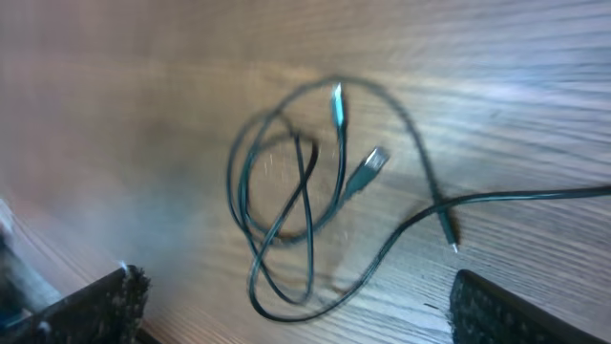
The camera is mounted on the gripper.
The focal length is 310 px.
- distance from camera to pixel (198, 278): 0.37 m.
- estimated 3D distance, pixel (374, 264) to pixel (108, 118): 0.41 m.
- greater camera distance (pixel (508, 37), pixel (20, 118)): Pixel (20, 118).
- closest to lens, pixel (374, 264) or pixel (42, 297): Pixel (374, 264).
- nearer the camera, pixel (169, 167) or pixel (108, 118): Pixel (169, 167).
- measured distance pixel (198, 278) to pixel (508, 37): 0.37 m.
